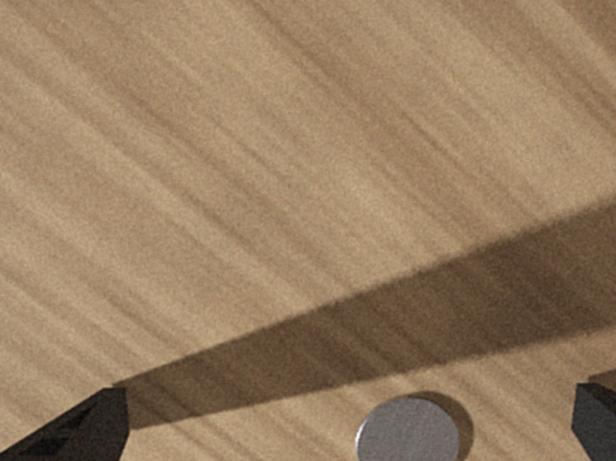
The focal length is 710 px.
lateral/vertical alignment correction for the coin at pixel [407, 443]

Right 1.3 centimeters / down 0.9 centimeters

Let me know the depth of the coin at pixel [407, 443].
(A) 16.2 centimeters
(B) 7.4 centimeters

A

